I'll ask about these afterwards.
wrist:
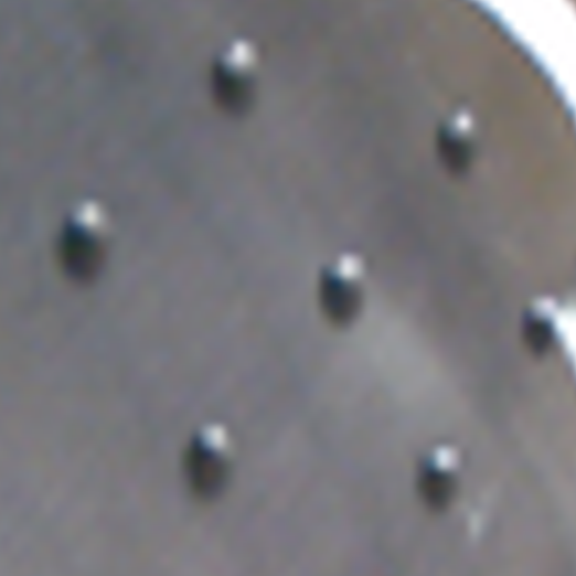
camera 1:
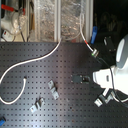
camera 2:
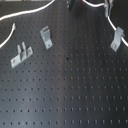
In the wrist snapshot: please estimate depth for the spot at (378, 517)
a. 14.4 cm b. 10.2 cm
a.
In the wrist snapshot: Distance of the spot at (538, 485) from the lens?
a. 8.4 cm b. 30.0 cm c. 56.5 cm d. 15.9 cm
d.
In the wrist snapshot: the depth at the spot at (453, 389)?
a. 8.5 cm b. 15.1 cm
b.
